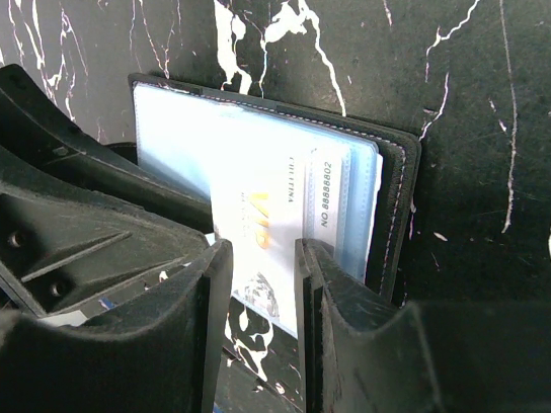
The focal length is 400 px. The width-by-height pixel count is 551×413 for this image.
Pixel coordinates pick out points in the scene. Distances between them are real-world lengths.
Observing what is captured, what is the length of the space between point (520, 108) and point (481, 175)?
0.02 m

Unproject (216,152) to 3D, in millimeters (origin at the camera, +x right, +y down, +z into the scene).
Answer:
(-25, -23, 170)

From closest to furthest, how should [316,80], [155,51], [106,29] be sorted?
[316,80], [155,51], [106,29]

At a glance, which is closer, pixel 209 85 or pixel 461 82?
pixel 461 82

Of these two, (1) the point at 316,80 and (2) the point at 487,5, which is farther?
(1) the point at 316,80

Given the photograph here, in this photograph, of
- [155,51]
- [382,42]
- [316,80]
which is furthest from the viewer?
[155,51]

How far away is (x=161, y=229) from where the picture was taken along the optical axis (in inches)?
6.72

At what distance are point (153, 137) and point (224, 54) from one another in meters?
0.06

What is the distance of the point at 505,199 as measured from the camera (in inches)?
4.29

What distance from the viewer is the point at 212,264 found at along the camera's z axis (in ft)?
0.37

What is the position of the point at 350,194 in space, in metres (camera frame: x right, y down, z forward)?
(0.025, -0.004, 0.131)

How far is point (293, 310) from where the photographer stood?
17.1 centimetres

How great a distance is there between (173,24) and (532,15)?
14.3cm

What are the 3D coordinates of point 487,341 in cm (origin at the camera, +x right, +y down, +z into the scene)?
(1.8, 1.1, 3.2)

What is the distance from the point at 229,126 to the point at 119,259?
0.08m

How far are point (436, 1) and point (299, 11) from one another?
47mm

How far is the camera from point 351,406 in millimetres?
62

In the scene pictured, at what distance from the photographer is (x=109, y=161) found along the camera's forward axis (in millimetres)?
190

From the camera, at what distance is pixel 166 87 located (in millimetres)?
195

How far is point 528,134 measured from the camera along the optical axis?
100 mm

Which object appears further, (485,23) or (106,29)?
(106,29)

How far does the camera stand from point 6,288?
172 mm
